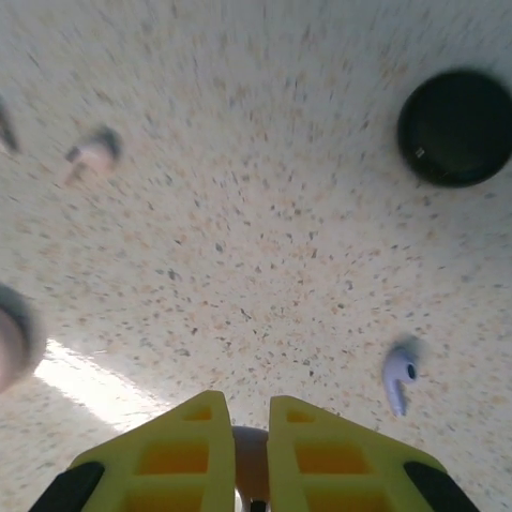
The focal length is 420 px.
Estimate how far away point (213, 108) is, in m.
0.197
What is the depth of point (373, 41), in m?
0.189
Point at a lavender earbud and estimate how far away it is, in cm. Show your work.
Location: (400, 363)
Opposite edges: (399, 347), (399, 415)
Size in pixels = 415 − 347 = 68 px
Real size ≈ 3.2 cm
Depth = focal length × real size / size in pixels = 420 × 3.2 / 68 = 19.8 cm
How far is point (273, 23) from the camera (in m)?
0.193
